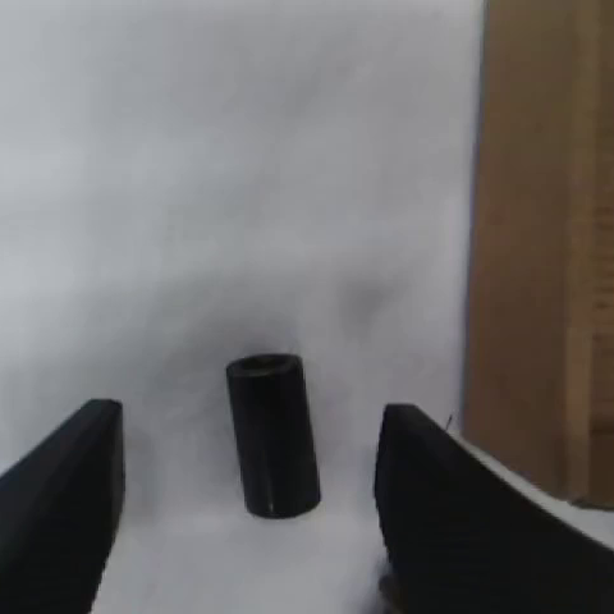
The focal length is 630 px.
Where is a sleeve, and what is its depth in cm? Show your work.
Pixel: (273, 436)
Edge pixels: (261, 355), (286, 518)
Apparent size = √((286 - 261)² + (518 - 355)²) = 165 px
Real size ≈ 3.8 cm
Depth = focal length · real size / apparent size = 630 · 3.8 / 165 = 14.5 cm
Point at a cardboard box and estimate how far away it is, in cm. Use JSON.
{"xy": [532, 256], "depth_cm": 13.5}
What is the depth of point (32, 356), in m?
0.152
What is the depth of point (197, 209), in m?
0.157
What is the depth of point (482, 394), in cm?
15.5
